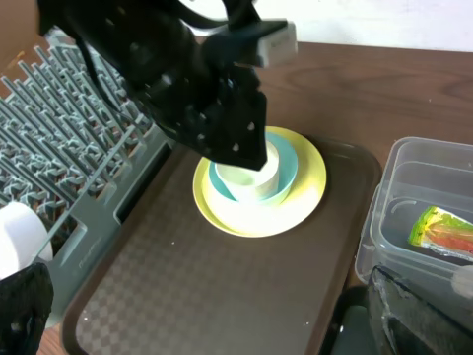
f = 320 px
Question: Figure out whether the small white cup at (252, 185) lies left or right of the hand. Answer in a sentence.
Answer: With respect to the fingers, the small white cup at (252, 185) is located on the right.

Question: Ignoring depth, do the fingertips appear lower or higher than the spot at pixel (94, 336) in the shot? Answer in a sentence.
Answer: In the shot, the fingertips appear higher than the spot at pixel (94, 336).

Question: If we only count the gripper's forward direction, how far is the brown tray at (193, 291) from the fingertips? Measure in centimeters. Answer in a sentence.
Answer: Ignoring sideways offset, the brown tray at (193, 291) is ahead of the fingertips along the gripper's axis by 23.0 centimeters.

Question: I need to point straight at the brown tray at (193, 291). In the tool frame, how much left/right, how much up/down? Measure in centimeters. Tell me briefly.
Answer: It's 1.6 centimeters to the left and 22.4 centimeters down.

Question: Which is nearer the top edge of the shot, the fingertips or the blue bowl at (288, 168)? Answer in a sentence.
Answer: The blue bowl at (288, 168) is nearer the top of the shot than the fingertips.

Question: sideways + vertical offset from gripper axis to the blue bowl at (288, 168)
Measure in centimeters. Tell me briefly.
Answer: You'd move 10.3 centimeters to the right and 8.7 centimeters down.

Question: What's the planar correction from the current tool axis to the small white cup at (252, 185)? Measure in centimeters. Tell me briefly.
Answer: Move 5.2 centimeters to the right and 8.8 centimeters down.

